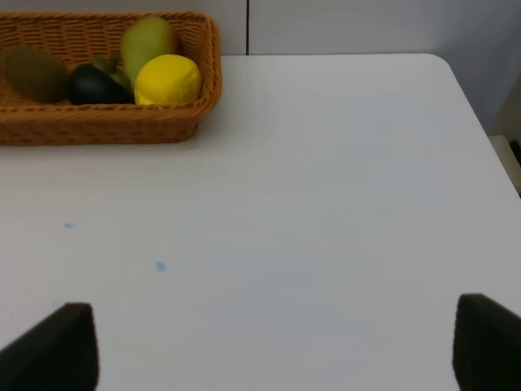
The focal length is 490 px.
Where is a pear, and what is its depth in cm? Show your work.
Pixel: (149, 40)
Opposite edges: (123, 63), (170, 25)
Size in the image = √((170 - 123)² + (63 - 25)²) = 60 px
True size ≈ 7.0 cm
Distance from the camera = focal length · true size / size in the image = 490 · 7.0 / 60 = 57.2 cm
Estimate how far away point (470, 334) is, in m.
0.110
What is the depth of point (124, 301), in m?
0.410
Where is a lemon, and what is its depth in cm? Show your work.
Pixel: (168, 79)
Opposite edges: (136, 79), (201, 79)
Size in the image = 201 - 136 = 65 px
True size ≈ 6.7 cm
Distance from the camera = focal length · true size / size in the image = 490 · 6.7 / 65 = 50.5 cm
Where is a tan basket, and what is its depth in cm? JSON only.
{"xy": [75, 37], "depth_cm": 60.9}
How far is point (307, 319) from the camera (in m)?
0.403
